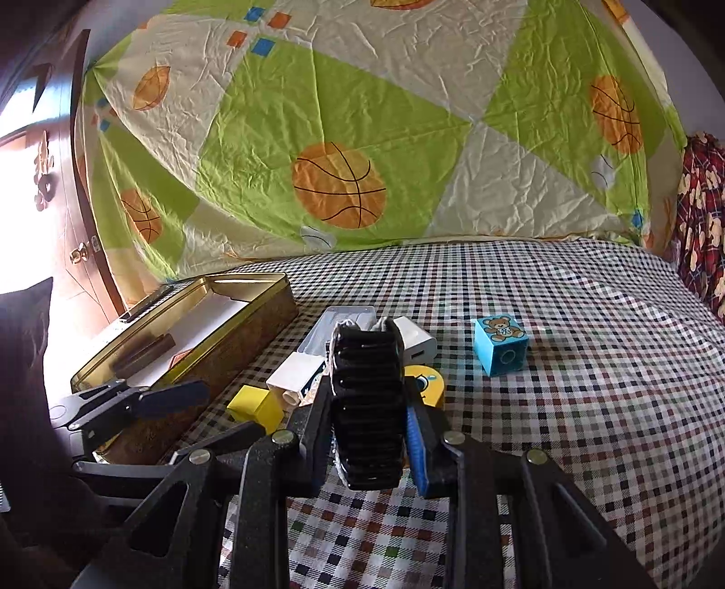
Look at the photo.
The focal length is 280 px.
Q: Is the point at (566, 316) or the point at (161, 308) the nearer one?
A: The point at (566, 316)
Q: Is the point at (588, 342) or the point at (495, 314) the nearer one?
A: The point at (588, 342)
Q: Is the point at (374, 102) or the point at (457, 319) the nearer one?
A: The point at (457, 319)
Q: Judging from the image, how far is the point at (457, 319) from the point at (161, 308)?
A: 40.1cm
